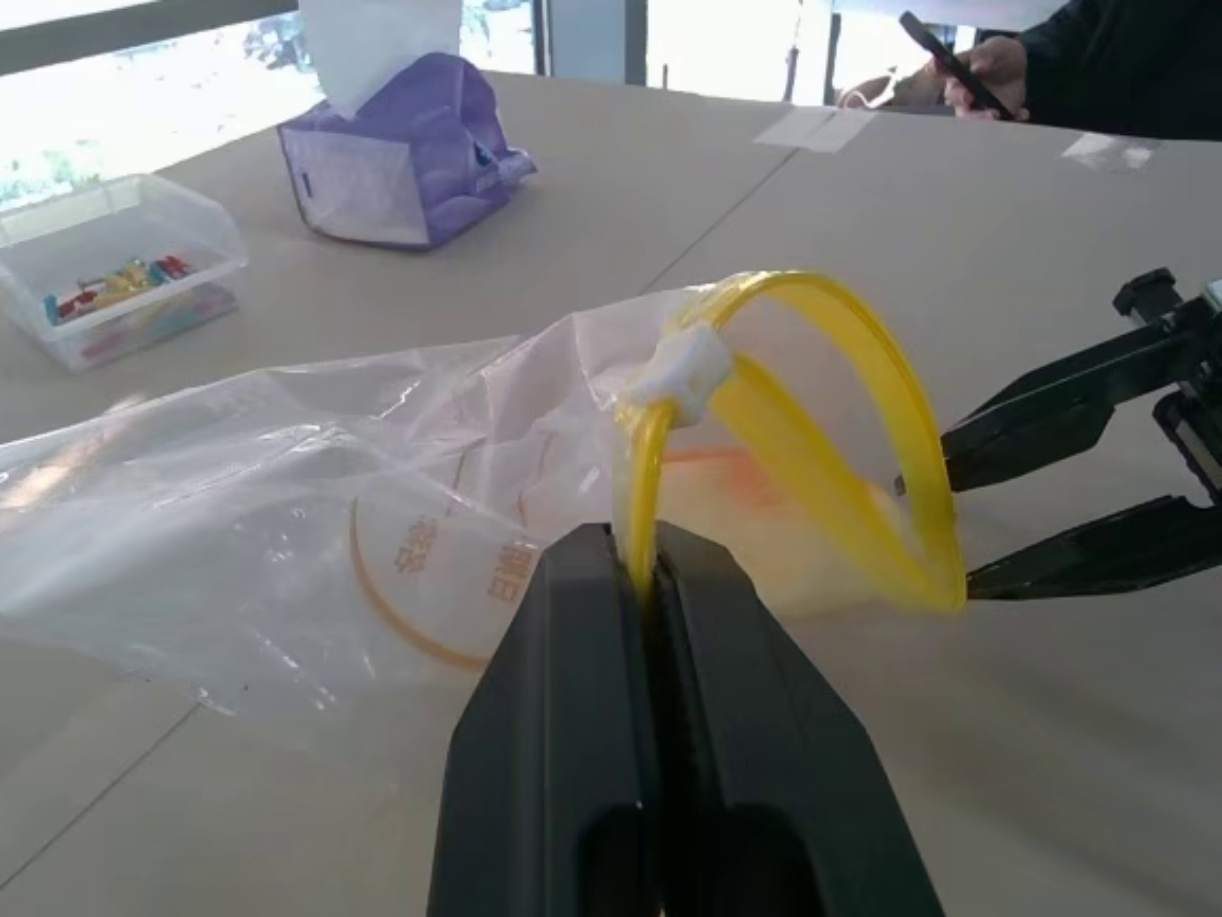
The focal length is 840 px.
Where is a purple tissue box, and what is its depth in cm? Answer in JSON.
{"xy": [401, 176], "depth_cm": 42.4}
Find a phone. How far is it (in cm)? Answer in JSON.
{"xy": [983, 98], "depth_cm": 80.3}
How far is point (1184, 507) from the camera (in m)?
0.174
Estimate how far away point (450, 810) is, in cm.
6.3
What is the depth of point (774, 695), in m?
0.066
